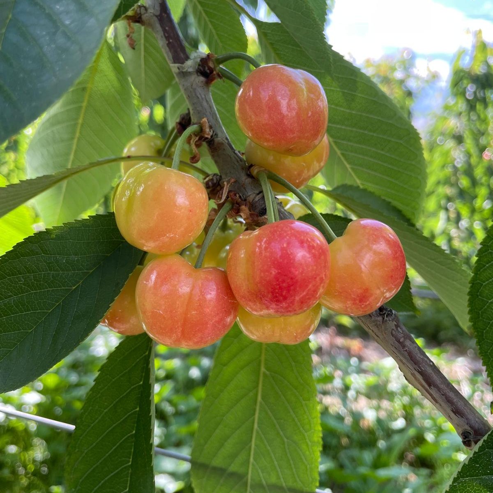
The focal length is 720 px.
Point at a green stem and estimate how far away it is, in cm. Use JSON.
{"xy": [302, 200], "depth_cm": 18.6}
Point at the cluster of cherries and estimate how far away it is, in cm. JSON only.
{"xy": [249, 259], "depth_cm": 16.3}
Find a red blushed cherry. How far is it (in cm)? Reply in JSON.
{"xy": [278, 268], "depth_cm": 16.1}
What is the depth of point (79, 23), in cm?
13.2
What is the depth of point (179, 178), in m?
0.17
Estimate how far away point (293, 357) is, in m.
0.23
